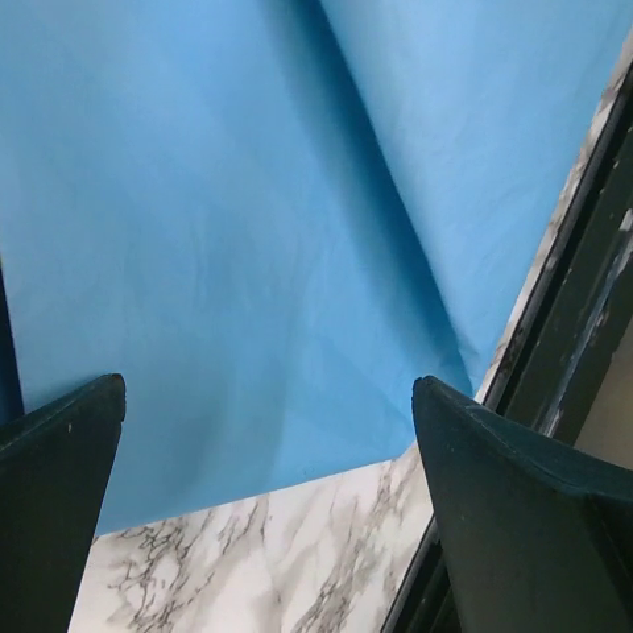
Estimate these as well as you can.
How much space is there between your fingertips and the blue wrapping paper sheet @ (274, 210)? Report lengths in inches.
About 3.2 in from the blue wrapping paper sheet @ (274, 210).
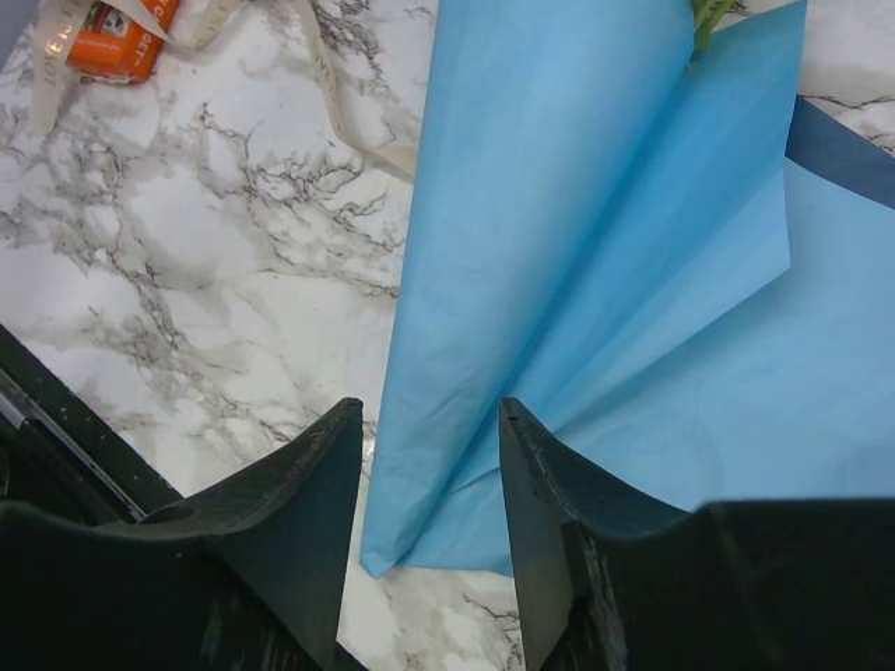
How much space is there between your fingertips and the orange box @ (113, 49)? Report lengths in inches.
About 16.2 in from the orange box @ (113, 49).
